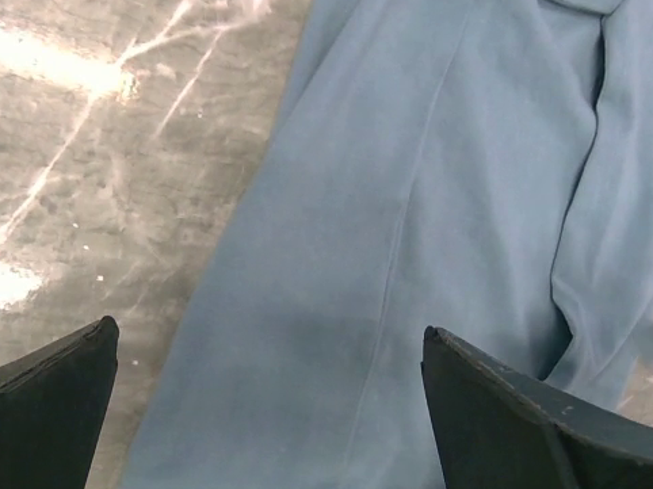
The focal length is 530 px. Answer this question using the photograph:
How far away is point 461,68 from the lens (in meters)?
0.290

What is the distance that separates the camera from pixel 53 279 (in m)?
0.230

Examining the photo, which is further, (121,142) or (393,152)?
(393,152)

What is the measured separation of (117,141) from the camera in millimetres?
233

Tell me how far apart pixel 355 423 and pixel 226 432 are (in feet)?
0.240

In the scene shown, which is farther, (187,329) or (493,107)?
(493,107)

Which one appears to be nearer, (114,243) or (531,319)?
(114,243)

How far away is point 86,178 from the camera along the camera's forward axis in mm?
230

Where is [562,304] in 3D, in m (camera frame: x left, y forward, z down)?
(-0.144, 0.331, 0.037)

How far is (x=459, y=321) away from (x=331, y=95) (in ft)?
0.482

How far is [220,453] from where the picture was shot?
0.263m

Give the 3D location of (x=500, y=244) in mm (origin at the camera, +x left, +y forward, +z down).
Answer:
(-100, 315, 0)

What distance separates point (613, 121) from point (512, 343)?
0.473 ft

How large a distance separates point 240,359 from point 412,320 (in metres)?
0.099

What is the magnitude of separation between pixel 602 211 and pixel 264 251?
21.5cm

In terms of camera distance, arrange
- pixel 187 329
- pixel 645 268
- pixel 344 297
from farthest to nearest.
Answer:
pixel 645 268, pixel 344 297, pixel 187 329

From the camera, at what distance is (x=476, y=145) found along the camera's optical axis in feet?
0.986

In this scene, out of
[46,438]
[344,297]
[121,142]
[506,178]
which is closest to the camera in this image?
[46,438]

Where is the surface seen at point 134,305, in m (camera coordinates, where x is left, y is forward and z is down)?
(0.091, 0.244, 0.029)

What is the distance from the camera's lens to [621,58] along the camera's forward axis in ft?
1.046

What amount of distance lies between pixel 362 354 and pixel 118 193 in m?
0.151

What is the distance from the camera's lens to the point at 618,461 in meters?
0.062

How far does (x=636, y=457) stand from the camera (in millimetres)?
62
